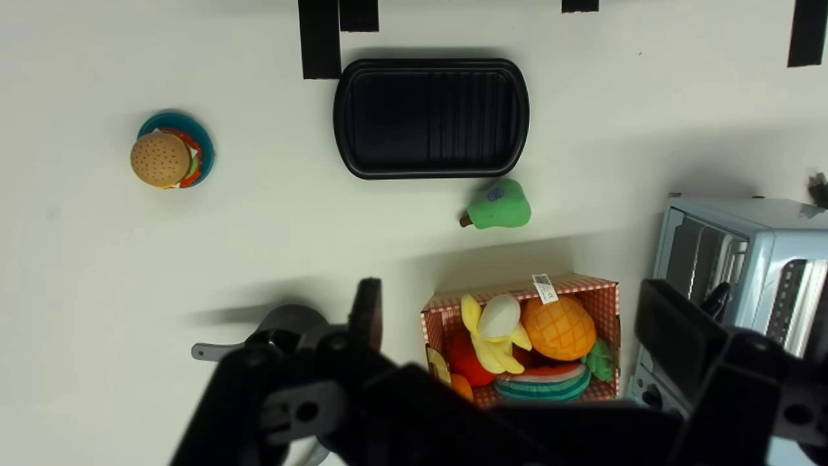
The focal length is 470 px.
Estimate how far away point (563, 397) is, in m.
0.654
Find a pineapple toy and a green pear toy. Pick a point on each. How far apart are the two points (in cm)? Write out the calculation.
Pineapple toy: at (559, 325), depth ≈ 61.6 cm
Green pear toy: at (498, 205), depth ≈ 63.6 cm
Offset across the image ≈ 17.5 cm
Depth offset = 63.6 - 61.6 = 2.0 cm
Straight-line distance = √(offset across the image² + depth offset²) = √(17.5² + 2.0²) = 17.6 cm
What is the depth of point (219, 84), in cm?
61.6
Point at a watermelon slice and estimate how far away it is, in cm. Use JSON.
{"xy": [543, 385], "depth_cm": 64.8}
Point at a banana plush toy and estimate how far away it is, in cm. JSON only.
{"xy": [490, 349], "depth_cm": 61.4}
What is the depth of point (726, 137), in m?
0.690
